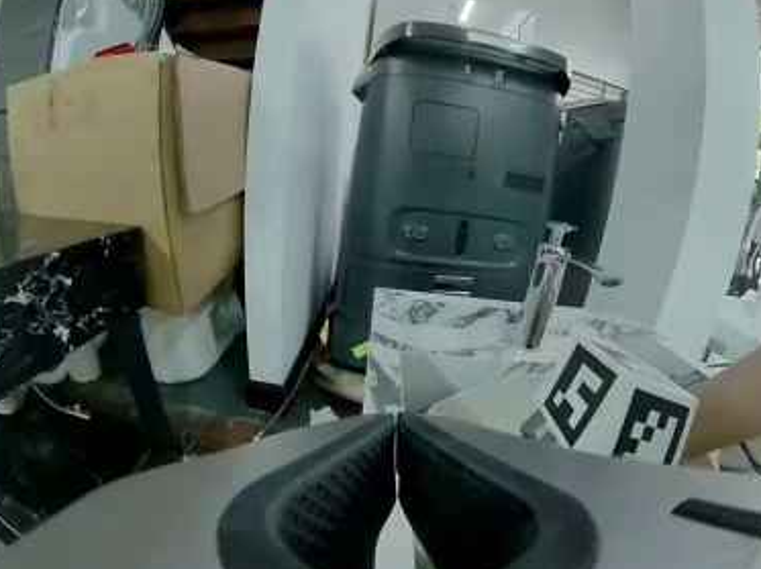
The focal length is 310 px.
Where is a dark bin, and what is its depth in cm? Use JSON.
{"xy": [458, 188], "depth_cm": 74.6}
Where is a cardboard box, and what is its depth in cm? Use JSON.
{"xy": [119, 166], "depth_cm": 41.2}
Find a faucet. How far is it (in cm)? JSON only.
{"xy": [549, 284], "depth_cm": 39.3}
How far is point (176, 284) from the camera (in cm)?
51.8
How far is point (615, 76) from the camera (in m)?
4.118
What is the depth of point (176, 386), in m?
0.834
